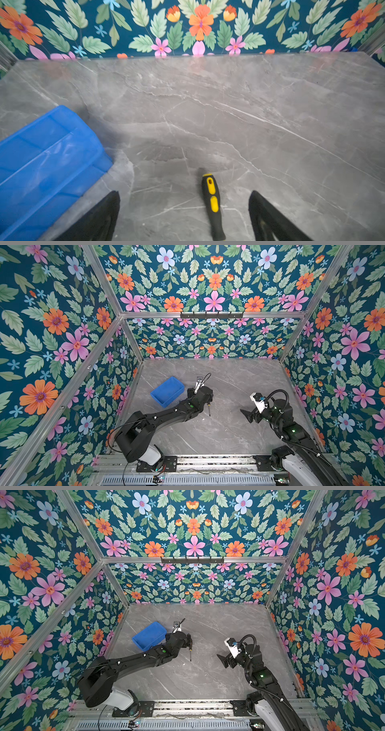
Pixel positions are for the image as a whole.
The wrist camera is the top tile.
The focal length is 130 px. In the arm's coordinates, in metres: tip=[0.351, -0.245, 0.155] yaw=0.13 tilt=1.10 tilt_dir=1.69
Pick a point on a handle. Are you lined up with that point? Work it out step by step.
Handle: pixel (212, 204)
Where the gripper would land, going straight down: (183, 214)
Offset right in the image ≈ 0.044 m
Offset up in the image ≈ 0.010 m
Image right, in the arm's axes = (cos(yaw), sin(yaw)) = (cos(0.13), sin(0.13)) = (0.992, 0.130)
Image up, in the arm's axes = (-sin(yaw), cos(yaw)) = (-0.130, 0.992)
Move = offset right * image right + offset up * image up = 0.044 * (0.992, 0.130) + 0.010 * (-0.130, 0.992) = (0.042, 0.016) m
New position = tip + move = (0.351, -0.245) + (0.042, 0.016) = (0.393, -0.229) m
Distance to move = sqrt(0.042^2 + 0.016^2) = 0.045 m
Lined up (within 0.02 m)? 0.045 >= 0.02, so no
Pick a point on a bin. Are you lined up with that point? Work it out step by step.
Bin: pixel (47, 156)
Where the gripper would land, going straight down: (183, 214)
Offset right in the image ≈ -0.253 m
Offset up in the image ≈ 0.087 m
Image right, in the arm's axes = (cos(yaw), sin(yaw)) = (cos(0.13), sin(0.13)) = (0.992, 0.130)
Image up, in the arm's axes = (-sin(yaw), cos(yaw)) = (-0.130, 0.992)
Move = offset right * image right + offset up * image up = -0.253 * (0.992, 0.130) + 0.087 * (-0.130, 0.992) = (-0.262, 0.053) m
New position = tip + move = (0.351, -0.245) + (-0.262, 0.053) = (0.089, -0.192) m
Distance to move = sqrt((-0.262)^2 + 0.053^2) = 0.267 m
Lined up (within 0.02 m)? 0.267 >= 0.02, so no
